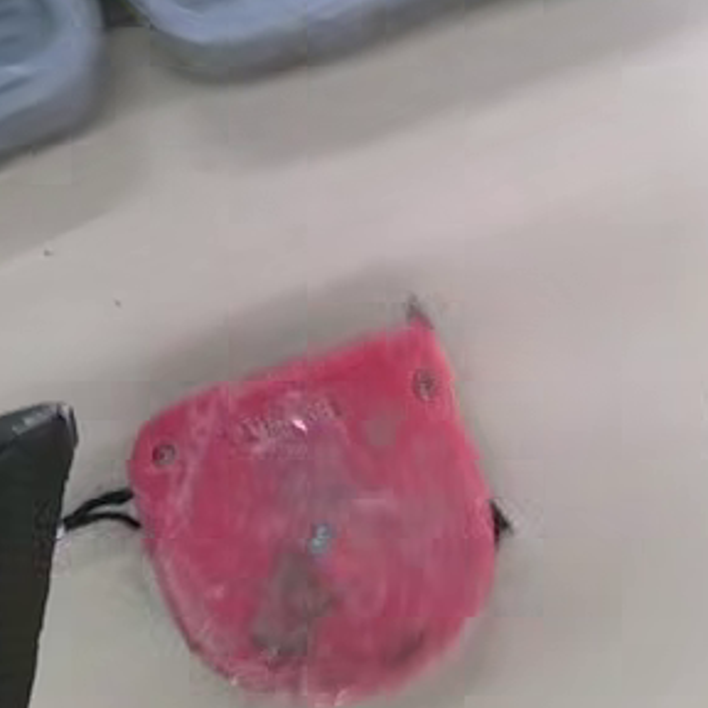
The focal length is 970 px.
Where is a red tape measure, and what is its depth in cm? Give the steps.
Location: (313, 522)
Endpoints: (164, 593), (480, 463)
Span in the image = √((480 − 164)² + (593 − 463)²) = 342 px
Real span ≈ 5.6 cm
Depth = focal length × real span ÷ span in the image = 970 × 5.6 ÷ 342 = 15.9 cm
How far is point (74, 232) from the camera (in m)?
0.180
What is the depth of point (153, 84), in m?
0.185
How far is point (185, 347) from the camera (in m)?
0.177
